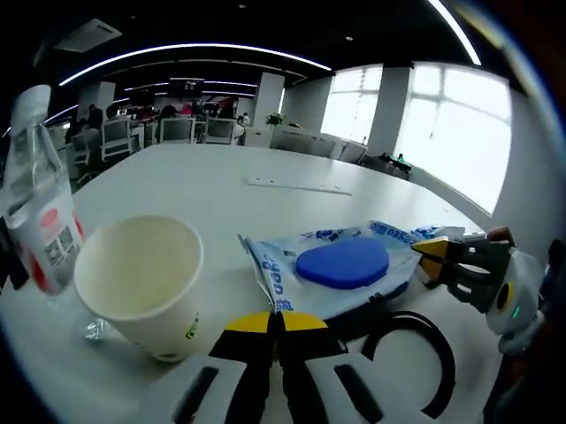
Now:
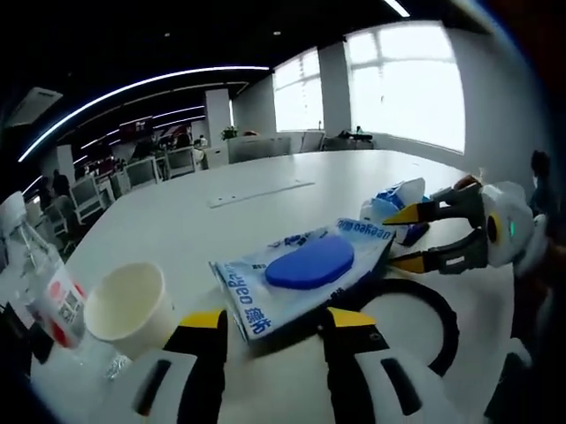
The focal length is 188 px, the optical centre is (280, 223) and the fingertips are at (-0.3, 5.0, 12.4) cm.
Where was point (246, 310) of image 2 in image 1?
[276, 301]
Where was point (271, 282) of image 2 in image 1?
[301, 273]
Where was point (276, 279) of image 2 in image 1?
[306, 272]
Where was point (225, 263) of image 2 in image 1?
[257, 241]
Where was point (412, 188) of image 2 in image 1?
[452, 234]
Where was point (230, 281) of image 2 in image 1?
[264, 262]
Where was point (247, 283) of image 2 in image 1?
[280, 269]
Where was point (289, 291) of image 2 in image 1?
[321, 288]
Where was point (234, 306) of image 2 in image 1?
[269, 291]
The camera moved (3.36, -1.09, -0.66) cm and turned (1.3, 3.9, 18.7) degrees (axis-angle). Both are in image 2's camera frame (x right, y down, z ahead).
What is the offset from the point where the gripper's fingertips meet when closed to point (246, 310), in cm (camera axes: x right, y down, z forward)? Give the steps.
Same point in image 1: (276, 301)
Lens distortion: too large to triangulate
Depth by eye ~ 14.7 cm
Right of the camera ~ -3.0 cm
Down from the camera ~ 7.4 cm
Offset = (right, down, depth) - fingertips = (-3.0, 7.4, 14.7) - (-0.3, 5.0, 12.4) = (-2.7, 2.4, 2.3) cm
Would closing now pinch that exact spot? no
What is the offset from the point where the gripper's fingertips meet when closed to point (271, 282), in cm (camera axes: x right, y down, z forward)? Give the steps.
Same point in image 1: (301, 273)
Lens distortion: small
Corrected for the turn = (301, 273) rotated by (-1.3, -3.9, -18.7) degrees = (304, 270)
Shift in x = 304 - 271 = 33 px
Pixels from centre = 304 - 280 = 24 px
Depth = (focal length * move right - pixels from centre * move ahead) / shift = (188 * 3.36 - 24 * (-0.66)) / 33 = (631.68 - (-15.84)) / 33 = 647.52 / 33 = 19.6 cm
Right of the camera ~ -1.0 cm
Down from the camera ~ 6.3 cm
Offset = (right, down, depth) - fingertips = (-1.0, 6.3, 19.6) - (-0.3, 5.0, 12.4) = (-0.7, 1.3, 7.2) cm
Would closing now pinch that exact spot? no
